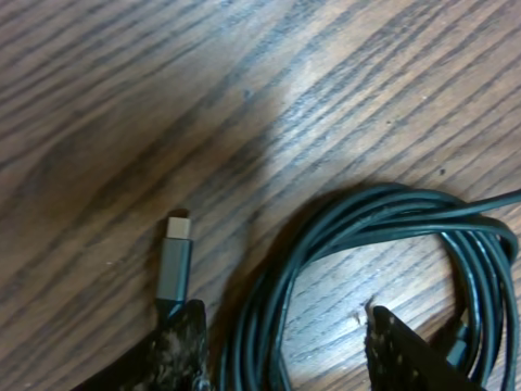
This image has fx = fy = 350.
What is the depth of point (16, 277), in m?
0.12
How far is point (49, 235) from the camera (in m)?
0.12
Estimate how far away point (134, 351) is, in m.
0.07
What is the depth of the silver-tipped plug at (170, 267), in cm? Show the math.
Physical size ≈ 1.0 cm
Endpoints: (160, 266), (189, 270)
Apparent size = √((189 - 160)² + (270 - 266)²) = 29 px
Distance = focal length × physical size / apparent size = 350 × 1.0 / 29 = 12.1 cm
